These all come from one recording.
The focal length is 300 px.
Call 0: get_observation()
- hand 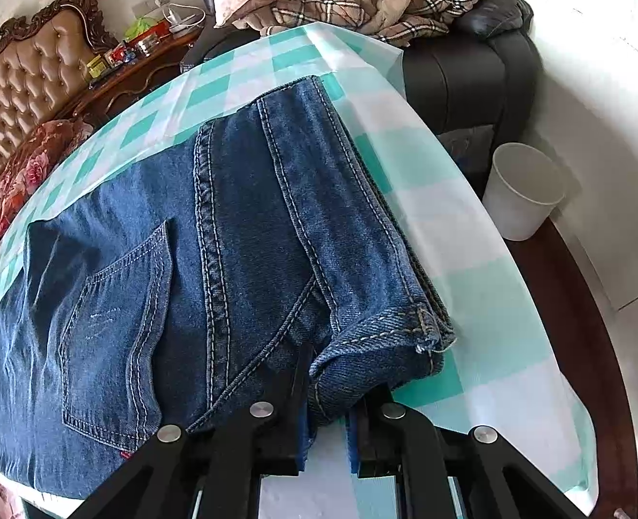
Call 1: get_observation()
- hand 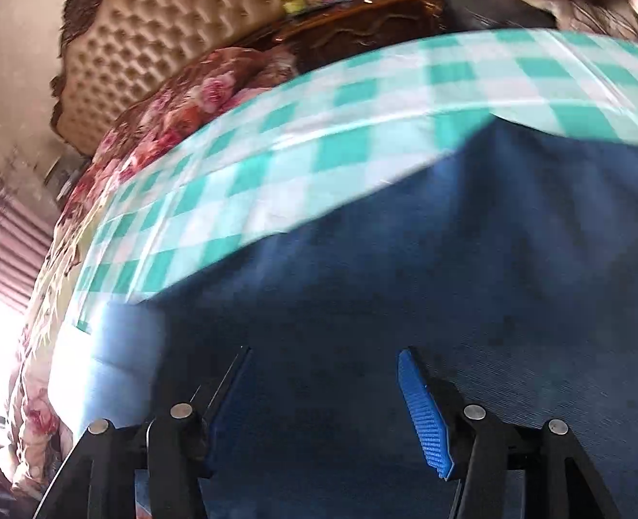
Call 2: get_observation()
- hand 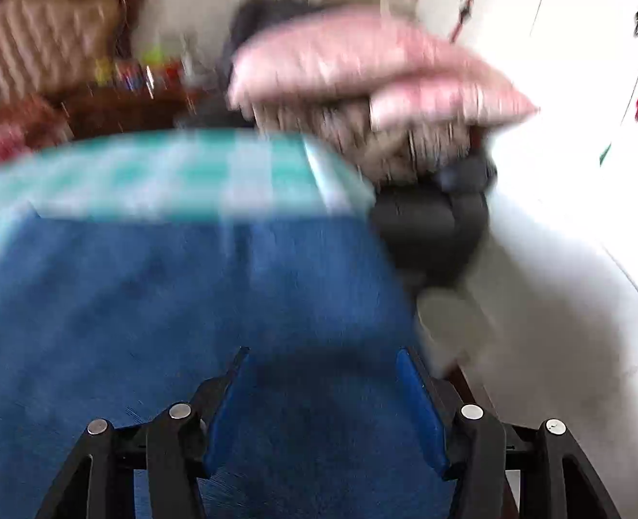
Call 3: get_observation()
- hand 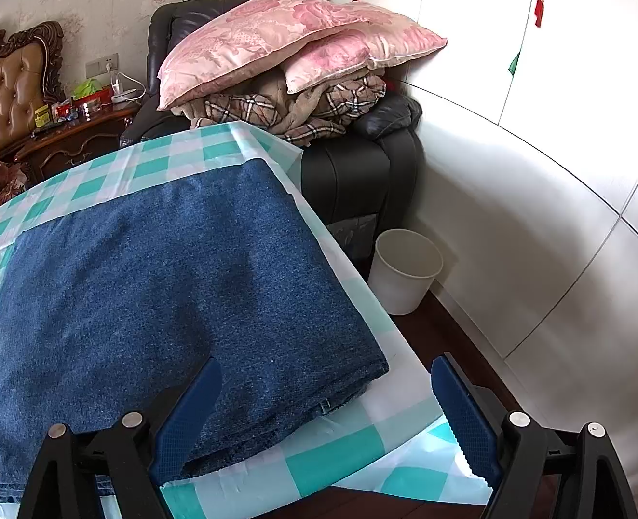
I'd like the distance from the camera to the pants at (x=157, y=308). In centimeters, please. 16.5 cm
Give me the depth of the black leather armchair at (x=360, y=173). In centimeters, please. 80.3 cm
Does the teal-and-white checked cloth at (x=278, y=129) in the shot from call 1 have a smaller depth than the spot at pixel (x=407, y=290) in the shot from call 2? yes
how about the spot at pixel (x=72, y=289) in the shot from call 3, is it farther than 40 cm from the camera no
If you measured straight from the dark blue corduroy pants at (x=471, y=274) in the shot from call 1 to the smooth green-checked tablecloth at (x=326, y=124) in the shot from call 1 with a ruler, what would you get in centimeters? 22.9 cm
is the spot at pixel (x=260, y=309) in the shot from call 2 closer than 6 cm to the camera no
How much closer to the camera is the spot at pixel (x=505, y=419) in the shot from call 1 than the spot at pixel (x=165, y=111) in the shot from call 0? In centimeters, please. 21.7 cm
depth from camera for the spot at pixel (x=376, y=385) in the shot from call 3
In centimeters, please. 17.2 cm
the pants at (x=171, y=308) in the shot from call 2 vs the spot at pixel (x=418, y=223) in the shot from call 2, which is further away the spot at pixel (x=418, y=223) in the shot from call 2
